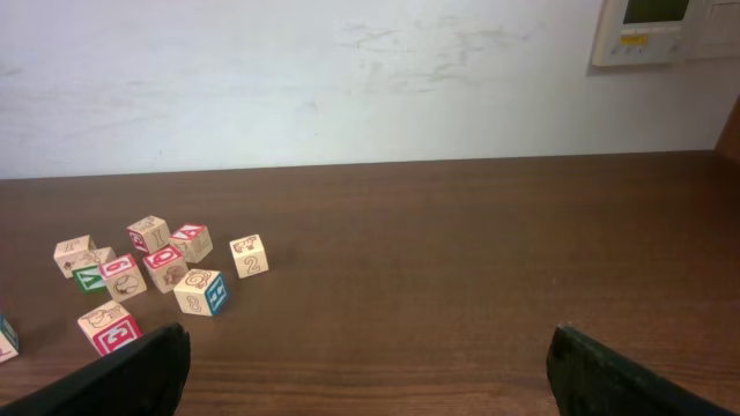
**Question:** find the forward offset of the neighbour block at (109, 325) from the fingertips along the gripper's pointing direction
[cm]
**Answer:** About 15.3 cm along the axis.

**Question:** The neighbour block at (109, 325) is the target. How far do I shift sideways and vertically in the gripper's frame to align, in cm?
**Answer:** You'd move 20.2 cm left and 13.4 cm down.

